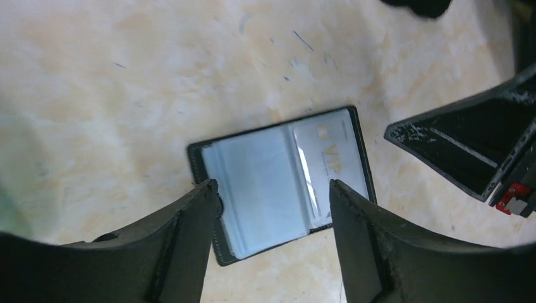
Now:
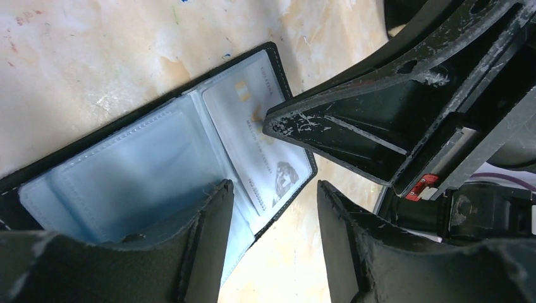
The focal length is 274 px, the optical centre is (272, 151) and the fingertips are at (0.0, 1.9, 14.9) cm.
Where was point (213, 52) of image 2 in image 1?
[300, 106]
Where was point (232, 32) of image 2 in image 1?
[315, 97]
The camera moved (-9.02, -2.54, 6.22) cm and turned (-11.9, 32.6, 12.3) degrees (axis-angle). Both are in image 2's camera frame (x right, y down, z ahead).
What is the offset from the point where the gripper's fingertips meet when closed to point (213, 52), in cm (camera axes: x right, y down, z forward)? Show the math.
Same point in image 1: (300, 106)
Lens distortion: small
With the camera's turn undone = (300, 106) rotated by (11.9, -32.6, -12.3) degrees = (110, 46)
Disparity in x = 110 - 213 = -103 px
Pixels from centre = 110 - 272 = -162 px
Depth = (focal length * move right - pixels from centre * move ahead) / disparity = (274 * (-9.02) - (-162) * 6.22) / (-103) = (-2471.48 - (-1007.64)) / (-103) = -1463.84 / (-103) = 14.2 cm
Right of the camera = (x - centre x) * depth / focal length = (213 - 272) * 14.2 / 274 = -3.1 cm
Down from the camera = (y - centre y) * depth / focal length = (52 - 151) * 14.2 / 274 = -5.1 cm
From the fingertips = (right, down, depth) - fingertips = (-3.1, -5.1, 14.2) - (0.0, 1.9, 14.9) = (-3.1, -7.0, -0.7) cm
Would closing now pinch that exact spot? no
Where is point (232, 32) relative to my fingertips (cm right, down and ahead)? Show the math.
Same point in image 1: (315, 97)
Lens distortion: small
With the camera's turn undone = (315, 97) rotated by (11.9, -32.6, -12.3) degrees = (127, 34)
Disparity in x = 127 - 232 = -105 px
Pixels from centre = 127 - 272 = -145 px
Depth = (focal length * move right - pixels from centre * move ahead) / disparity = (274 * (-9.02) - (-145) * 6.22) / (-105) = (-2471.48 - (-901.9)) / (-105) = -1569.58 / (-105) = 14.9 cm
Right of the camera = (x - centre x) * depth / focal length = (232 - 272) * 14.9 / 274 = -2.2 cm
Down from the camera = (y - centre y) * depth / focal length = (32 - 151) * 14.9 / 274 = -6.5 cm
From the fingertips = (right, down, depth) - fingertips = (-2.2, -6.5, 14.9) - (0.0, 1.9, 14.9) = (-2.2, -8.4, 0.0) cm
Would closing now pinch that exact spot? no
